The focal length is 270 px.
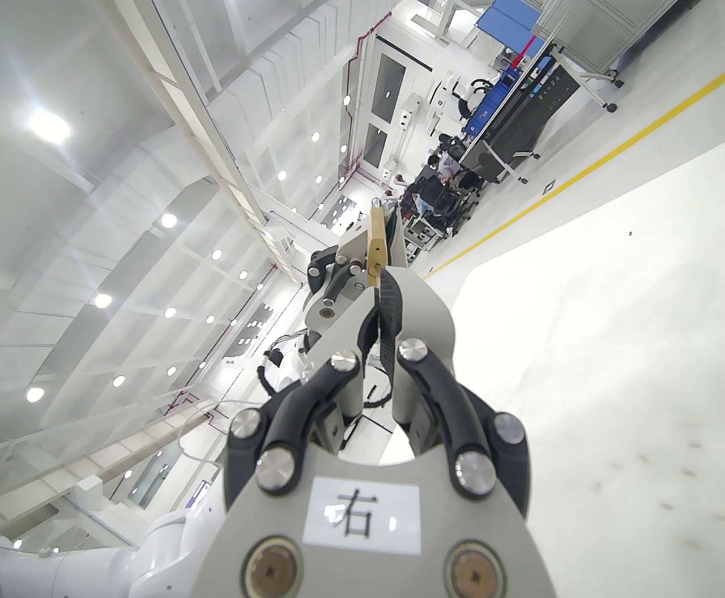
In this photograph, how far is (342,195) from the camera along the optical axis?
7.698 meters

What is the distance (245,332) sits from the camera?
23.748ft

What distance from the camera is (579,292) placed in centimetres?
33.1

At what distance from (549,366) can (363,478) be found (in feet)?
1.134

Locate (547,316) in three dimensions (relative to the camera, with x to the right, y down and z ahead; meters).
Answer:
(0.259, 0.046, 0.365)

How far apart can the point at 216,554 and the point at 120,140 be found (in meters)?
4.816

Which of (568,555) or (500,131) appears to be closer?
(568,555)

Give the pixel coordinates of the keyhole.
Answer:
(375, 265)

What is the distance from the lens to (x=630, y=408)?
0.680 feet

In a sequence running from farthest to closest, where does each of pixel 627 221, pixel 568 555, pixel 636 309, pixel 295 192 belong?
pixel 295 192
pixel 627 221
pixel 636 309
pixel 568 555

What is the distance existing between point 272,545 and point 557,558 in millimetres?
284

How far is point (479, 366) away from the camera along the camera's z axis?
0.460m

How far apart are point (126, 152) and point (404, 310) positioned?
15.437 ft

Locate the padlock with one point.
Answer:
[375,243]

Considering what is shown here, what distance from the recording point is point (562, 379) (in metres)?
0.288

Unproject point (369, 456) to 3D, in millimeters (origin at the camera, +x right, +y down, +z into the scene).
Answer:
(82, 1813, 2763)

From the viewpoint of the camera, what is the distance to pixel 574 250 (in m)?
0.386

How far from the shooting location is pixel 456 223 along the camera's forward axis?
5.099 meters

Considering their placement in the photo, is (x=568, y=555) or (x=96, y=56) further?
(x=96, y=56)
